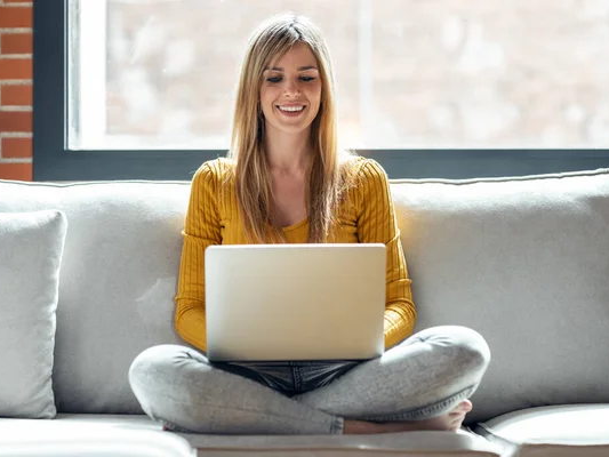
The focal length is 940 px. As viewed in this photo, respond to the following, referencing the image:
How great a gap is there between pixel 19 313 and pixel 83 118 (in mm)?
998

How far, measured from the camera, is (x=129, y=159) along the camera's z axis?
111 inches

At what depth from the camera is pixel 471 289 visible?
2.20 metres

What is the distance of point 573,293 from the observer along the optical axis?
2202mm

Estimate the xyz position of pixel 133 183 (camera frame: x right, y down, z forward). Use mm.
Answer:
(-437, -115, 2380)

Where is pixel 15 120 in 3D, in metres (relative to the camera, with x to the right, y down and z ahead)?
(-0.87, -0.33, 2.82)

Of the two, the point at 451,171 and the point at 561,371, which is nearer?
the point at 561,371

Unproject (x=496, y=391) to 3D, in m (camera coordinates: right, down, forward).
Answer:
(0.44, 0.37, 2.14)

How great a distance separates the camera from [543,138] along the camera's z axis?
2.90 meters

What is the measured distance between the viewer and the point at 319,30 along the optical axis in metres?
2.34

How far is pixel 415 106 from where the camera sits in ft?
9.48

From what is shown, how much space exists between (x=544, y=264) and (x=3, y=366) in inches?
49.4

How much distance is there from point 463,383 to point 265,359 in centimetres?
38

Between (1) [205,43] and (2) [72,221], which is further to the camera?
(1) [205,43]

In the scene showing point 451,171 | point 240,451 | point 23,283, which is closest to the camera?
point 240,451

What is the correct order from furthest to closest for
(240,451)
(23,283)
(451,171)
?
1. (451,171)
2. (23,283)
3. (240,451)

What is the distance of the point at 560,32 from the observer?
2892mm

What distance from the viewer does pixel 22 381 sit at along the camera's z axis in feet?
6.66

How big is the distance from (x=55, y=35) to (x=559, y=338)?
1703mm

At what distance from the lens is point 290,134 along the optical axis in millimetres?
2369

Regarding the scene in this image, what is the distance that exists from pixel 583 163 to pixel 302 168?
0.95 meters

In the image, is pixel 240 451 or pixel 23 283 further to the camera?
pixel 23 283

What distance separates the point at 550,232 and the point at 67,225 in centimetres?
116
